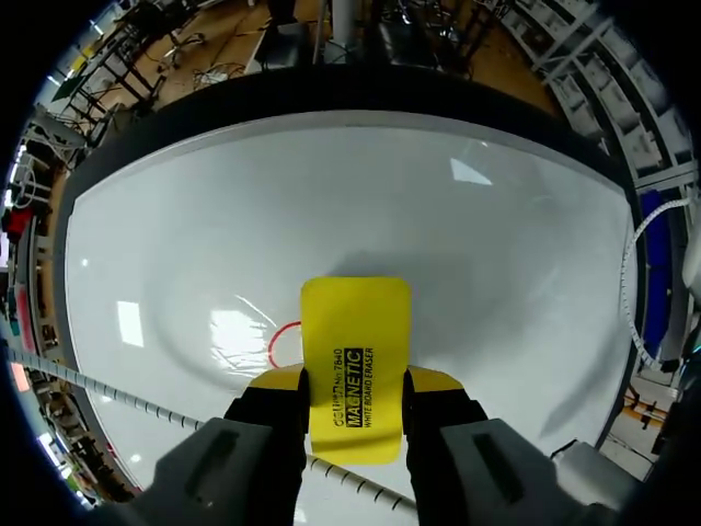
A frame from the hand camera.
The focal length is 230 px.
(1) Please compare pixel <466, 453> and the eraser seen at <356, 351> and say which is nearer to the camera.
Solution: Pixel <466, 453>.
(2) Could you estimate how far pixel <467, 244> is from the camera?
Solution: 13.8 cm.
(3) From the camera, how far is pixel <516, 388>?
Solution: 13.7 cm.
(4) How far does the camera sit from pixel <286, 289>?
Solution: 13.2 cm.
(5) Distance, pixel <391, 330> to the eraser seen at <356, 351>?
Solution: 1.7 cm.
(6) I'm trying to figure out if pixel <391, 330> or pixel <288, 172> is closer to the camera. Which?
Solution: Pixel <391, 330>.
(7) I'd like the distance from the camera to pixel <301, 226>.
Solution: 13.4 cm.
